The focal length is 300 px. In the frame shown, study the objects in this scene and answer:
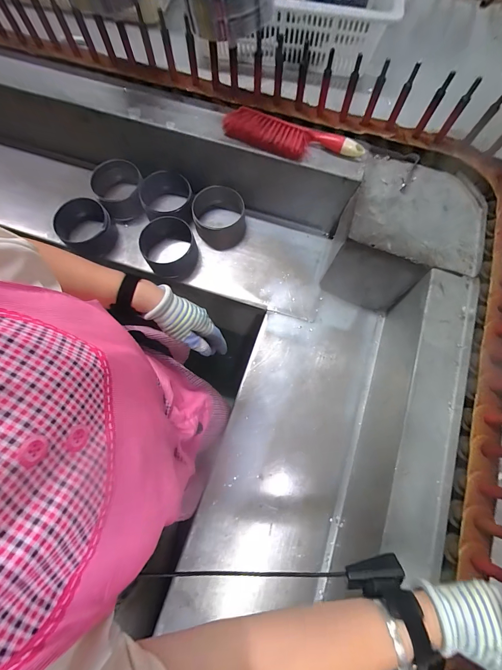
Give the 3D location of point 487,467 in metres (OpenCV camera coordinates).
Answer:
(0.368, 0.206, 0.468)

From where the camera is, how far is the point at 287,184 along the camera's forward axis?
0.758m

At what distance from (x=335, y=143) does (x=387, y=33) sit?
0.239 m

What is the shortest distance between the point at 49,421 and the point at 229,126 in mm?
715

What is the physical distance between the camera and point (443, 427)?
50.5cm

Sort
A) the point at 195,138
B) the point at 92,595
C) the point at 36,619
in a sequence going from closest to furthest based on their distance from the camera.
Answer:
1. the point at 36,619
2. the point at 92,595
3. the point at 195,138

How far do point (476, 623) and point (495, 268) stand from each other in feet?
1.835

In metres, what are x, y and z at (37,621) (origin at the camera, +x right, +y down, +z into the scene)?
(-0.114, 0.153, 0.161)

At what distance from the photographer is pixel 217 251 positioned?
82.3 centimetres

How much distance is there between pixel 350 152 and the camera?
2.162 feet

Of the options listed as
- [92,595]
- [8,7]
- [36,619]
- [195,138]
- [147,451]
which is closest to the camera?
[36,619]

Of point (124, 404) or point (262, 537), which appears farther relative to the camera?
point (262, 537)

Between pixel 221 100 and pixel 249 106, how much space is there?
81 mm

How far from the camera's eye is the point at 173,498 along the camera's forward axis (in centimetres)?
29.6

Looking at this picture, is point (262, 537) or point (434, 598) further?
point (262, 537)

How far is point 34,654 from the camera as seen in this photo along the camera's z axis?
0.508ft

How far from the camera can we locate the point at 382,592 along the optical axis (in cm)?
35.1

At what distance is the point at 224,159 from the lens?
754mm

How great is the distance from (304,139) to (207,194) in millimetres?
298

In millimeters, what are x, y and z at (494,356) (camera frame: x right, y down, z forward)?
(420, 37, 520)

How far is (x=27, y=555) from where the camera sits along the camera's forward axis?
0.503 feet

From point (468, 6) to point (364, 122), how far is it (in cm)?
57.7

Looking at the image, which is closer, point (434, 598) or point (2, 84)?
point (434, 598)
